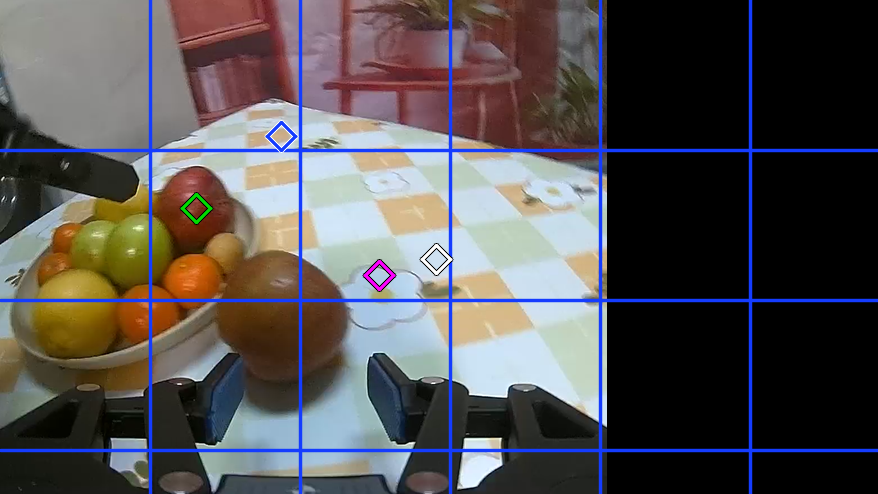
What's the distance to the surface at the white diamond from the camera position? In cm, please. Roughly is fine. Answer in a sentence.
The surface at the white diamond is at a depth of 27cm.
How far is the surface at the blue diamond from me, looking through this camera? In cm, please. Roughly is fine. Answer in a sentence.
The surface at the blue diamond is at a depth of 50cm.
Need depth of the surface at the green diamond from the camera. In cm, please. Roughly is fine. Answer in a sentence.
The picture puts the surface at the green diamond at a depth of 27cm.
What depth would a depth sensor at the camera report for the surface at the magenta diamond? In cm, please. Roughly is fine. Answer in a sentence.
The surface at the magenta diamond is at a depth of 27cm.
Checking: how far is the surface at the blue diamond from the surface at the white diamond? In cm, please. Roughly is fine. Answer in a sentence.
From the surface at the blue diamond to the surface at the white diamond it is 29cm.
